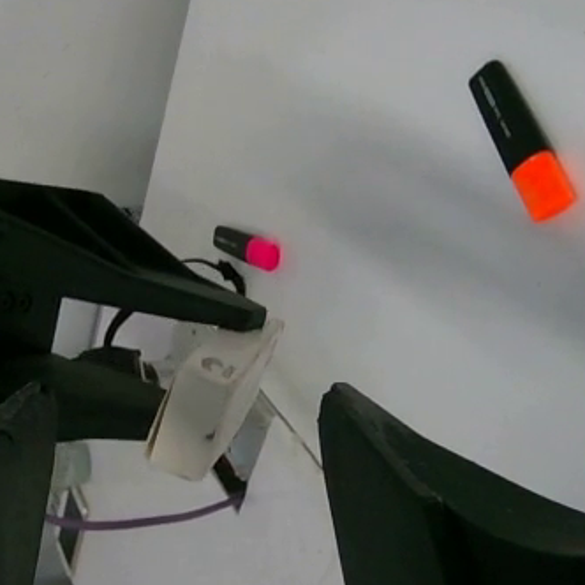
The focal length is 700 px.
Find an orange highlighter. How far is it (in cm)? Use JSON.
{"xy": [538, 177], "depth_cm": 39.1}
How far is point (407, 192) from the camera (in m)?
0.496
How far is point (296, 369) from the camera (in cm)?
61.6
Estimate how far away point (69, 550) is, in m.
1.133
